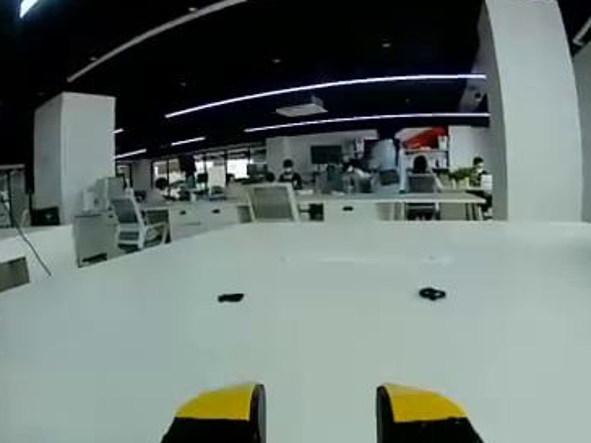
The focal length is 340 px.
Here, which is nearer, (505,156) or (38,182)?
(505,156)

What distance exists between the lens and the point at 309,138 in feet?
15.85

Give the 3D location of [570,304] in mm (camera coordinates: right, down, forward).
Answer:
(323, 95, 300)

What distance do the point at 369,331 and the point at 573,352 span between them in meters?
0.20

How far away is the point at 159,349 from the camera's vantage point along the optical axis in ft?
0.97

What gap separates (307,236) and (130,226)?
8.165 feet

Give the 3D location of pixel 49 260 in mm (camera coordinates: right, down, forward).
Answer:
(-1550, 214, 1737)

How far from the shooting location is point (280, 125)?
4818 millimetres

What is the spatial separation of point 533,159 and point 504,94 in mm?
475

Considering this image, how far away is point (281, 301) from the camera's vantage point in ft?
1.40

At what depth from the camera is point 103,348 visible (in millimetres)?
296

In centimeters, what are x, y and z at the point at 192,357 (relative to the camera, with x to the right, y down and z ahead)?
(-9.5, 12.0, 28.1)

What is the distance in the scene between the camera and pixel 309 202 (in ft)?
8.58

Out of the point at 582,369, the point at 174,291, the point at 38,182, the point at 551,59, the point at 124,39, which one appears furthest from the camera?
the point at 38,182

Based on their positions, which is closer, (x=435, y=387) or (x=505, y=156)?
(x=435, y=387)

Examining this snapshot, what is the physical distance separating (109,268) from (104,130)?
4545 millimetres

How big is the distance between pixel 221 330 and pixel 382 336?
0.17m

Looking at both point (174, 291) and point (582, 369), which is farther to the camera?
point (174, 291)

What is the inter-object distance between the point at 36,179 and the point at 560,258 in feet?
17.49

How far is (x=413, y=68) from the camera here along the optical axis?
14.071 feet

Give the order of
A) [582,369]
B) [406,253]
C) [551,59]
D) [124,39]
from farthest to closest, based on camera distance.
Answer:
[124,39], [551,59], [406,253], [582,369]

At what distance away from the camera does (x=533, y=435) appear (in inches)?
5.20

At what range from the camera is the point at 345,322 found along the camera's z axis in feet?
1.13
